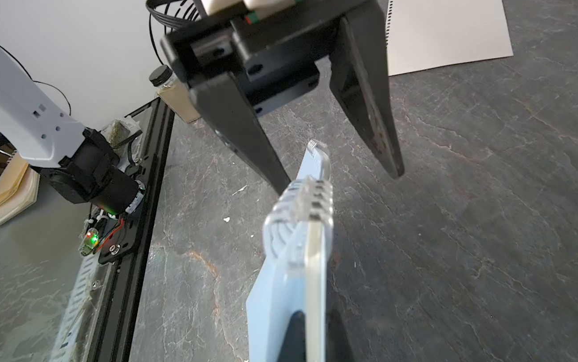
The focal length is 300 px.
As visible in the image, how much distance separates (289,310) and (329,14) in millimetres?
113

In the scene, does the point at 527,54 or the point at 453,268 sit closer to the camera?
the point at 453,268

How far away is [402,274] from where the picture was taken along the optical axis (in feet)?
0.932

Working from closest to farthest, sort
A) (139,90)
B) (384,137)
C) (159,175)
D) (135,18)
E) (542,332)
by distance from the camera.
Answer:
(384,137), (542,332), (159,175), (135,18), (139,90)

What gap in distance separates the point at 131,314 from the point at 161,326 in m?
0.061

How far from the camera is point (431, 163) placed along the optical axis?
32.6cm

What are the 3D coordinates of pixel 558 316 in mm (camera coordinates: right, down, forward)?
(204, 95, 215)

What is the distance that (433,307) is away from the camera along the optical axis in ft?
0.847

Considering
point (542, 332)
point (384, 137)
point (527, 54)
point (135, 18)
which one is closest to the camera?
point (384, 137)

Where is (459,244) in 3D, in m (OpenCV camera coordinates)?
(0.161, 0.055, 0.272)

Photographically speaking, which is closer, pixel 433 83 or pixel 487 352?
pixel 487 352

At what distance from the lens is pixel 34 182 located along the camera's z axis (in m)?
0.728

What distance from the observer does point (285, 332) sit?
3.28 inches

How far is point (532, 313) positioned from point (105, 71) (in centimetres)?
84.0

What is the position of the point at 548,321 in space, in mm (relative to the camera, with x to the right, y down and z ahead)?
(197, 99, 216)

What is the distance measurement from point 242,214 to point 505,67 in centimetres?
38.7

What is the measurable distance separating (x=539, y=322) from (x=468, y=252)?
66 millimetres

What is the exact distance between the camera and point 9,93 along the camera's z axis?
36.1 centimetres

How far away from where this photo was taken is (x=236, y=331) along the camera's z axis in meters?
0.337

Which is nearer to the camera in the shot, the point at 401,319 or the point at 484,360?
the point at 484,360

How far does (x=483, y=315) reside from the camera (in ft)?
0.781

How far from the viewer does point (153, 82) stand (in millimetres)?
557

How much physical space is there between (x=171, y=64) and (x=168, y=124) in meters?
0.572
